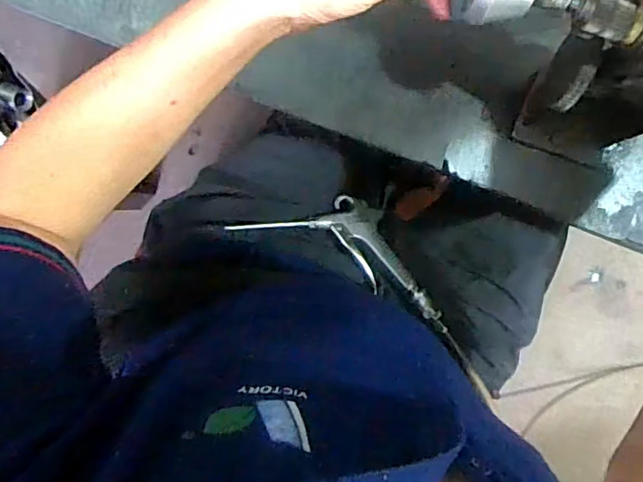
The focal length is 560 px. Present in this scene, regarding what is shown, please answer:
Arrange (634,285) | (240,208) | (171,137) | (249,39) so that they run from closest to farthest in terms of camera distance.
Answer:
(249,39) → (171,137) → (240,208) → (634,285)

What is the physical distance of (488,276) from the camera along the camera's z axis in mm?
596

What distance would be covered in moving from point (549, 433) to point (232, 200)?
2.943 feet

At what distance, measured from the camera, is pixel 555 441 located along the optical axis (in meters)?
1.113

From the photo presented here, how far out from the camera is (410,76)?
1.508 feet

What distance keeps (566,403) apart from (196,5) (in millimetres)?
1098

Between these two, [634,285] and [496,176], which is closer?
[496,176]

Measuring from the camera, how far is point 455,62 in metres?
0.458

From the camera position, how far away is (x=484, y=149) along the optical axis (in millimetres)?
468

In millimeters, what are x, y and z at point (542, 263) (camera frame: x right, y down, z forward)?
(241, 24, 601)

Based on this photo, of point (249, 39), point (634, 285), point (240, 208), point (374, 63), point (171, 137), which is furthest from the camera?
point (634, 285)

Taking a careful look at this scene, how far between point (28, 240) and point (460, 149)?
32.5 cm

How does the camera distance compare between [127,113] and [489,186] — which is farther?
[489,186]

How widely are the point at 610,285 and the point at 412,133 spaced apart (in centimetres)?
85.8

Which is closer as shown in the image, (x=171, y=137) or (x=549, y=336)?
(x=171, y=137)

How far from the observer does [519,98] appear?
0.459 m

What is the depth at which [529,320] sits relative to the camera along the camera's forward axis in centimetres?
60.3

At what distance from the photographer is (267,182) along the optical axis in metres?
0.574

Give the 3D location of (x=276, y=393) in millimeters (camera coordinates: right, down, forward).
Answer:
(-21, 72, 265)

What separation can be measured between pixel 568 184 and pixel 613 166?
0.042 meters

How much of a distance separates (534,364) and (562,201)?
73.8 cm

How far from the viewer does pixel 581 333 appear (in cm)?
112.2

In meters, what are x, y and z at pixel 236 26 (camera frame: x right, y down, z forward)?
(-0.043, -0.108, 0.289)
